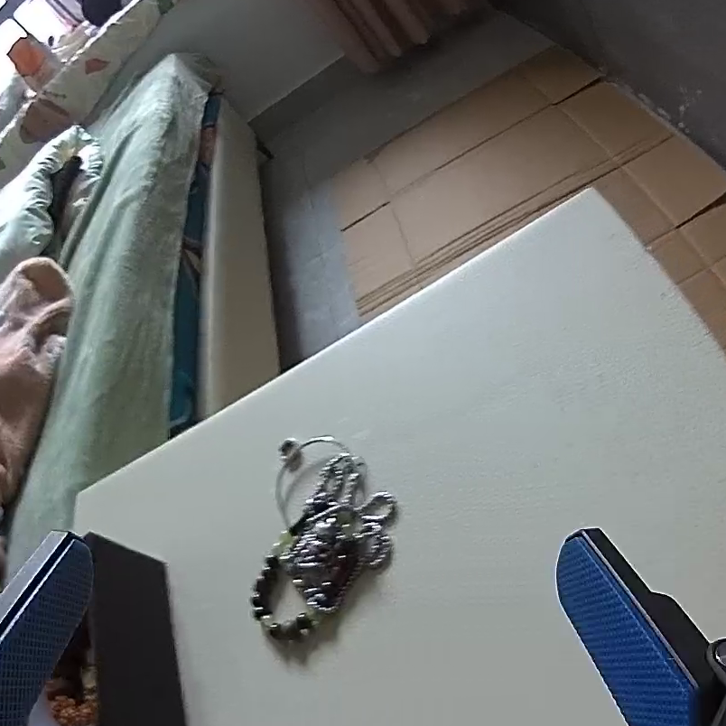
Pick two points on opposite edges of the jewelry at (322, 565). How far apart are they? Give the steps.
Actual size ≈ 9.2 cm
Edges: (310, 631), (346, 446)
Size in pixels = √((346 − 310)² + (631 − 446)²) = 188 px
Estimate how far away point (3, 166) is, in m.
1.561
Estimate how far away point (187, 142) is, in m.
1.032
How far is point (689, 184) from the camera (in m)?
0.688
